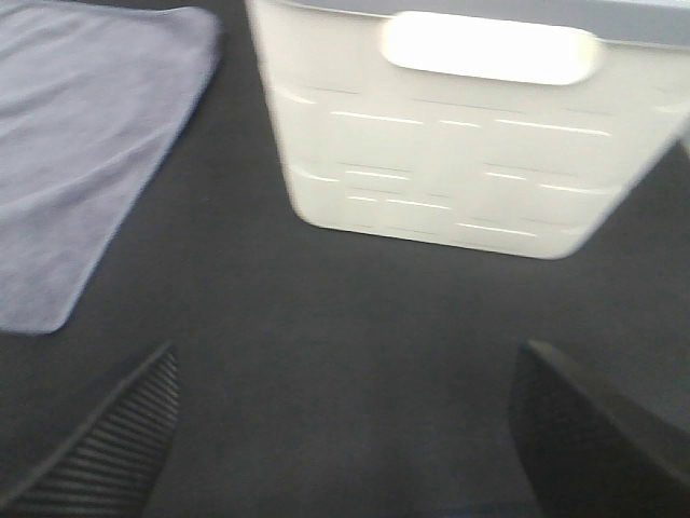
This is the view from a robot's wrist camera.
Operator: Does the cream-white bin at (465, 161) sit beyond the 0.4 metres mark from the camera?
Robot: no
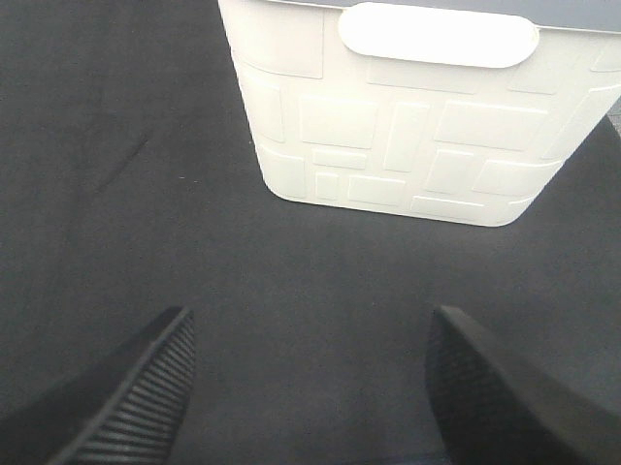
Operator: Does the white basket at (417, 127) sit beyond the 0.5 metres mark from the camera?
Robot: no
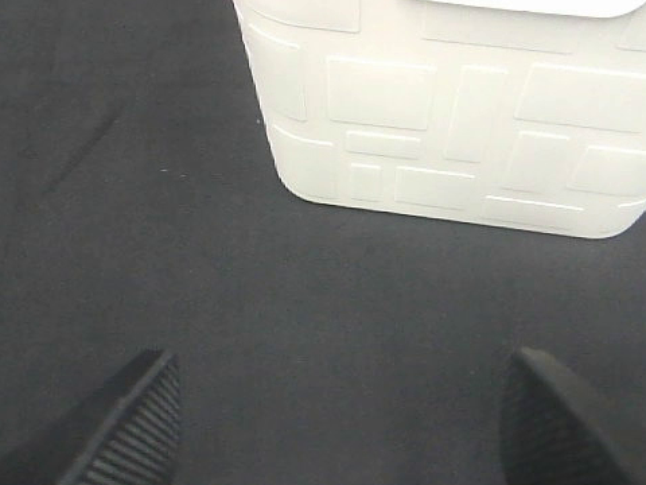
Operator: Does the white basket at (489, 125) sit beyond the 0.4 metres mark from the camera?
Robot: no
